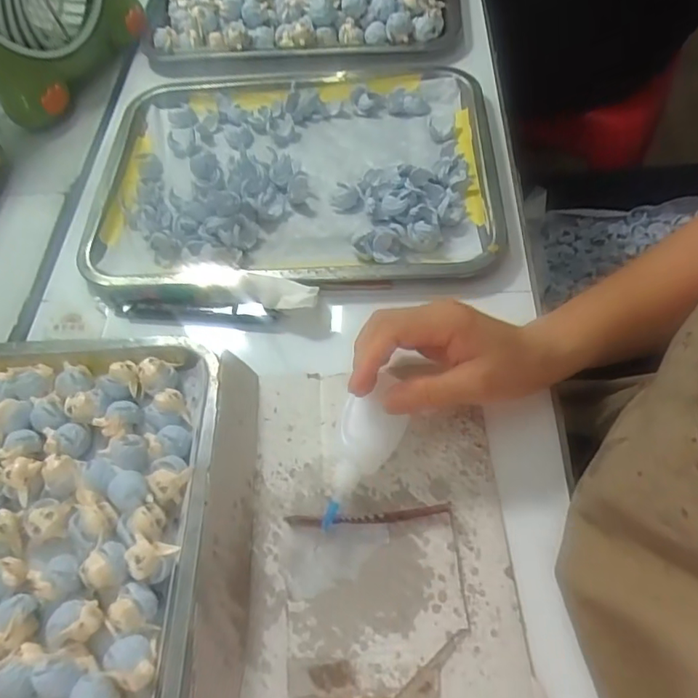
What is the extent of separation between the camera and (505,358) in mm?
327

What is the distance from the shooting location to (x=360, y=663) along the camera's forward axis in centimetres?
30.0

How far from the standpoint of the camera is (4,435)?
376mm

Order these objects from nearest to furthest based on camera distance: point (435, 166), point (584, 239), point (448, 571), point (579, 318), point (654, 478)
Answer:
1. point (654, 478)
2. point (448, 571)
3. point (579, 318)
4. point (435, 166)
5. point (584, 239)

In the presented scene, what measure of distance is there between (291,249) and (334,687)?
1.037 feet

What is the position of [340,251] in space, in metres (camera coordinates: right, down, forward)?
(-0.007, -0.082, 0.460)

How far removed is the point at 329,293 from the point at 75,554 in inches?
9.68

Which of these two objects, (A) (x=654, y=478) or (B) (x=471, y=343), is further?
(B) (x=471, y=343)

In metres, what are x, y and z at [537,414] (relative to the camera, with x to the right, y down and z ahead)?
(0.125, 0.043, 0.365)

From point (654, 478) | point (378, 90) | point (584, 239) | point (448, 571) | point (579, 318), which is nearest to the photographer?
point (654, 478)

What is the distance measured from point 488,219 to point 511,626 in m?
0.297

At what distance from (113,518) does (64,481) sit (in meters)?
0.043

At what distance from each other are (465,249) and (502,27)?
636 mm

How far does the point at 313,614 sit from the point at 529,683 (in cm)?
12.1

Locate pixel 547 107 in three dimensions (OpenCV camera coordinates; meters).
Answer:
(0.420, -0.513, 1.170)

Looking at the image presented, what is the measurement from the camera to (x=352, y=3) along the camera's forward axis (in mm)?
592

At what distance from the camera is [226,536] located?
31.2 cm

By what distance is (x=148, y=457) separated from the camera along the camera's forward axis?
358 mm

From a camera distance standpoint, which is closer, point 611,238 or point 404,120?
point 404,120

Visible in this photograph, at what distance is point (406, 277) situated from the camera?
425 mm

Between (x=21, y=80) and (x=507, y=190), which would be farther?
(x=21, y=80)

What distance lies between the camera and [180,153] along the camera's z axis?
0.528 m

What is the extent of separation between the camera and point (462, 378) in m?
0.327
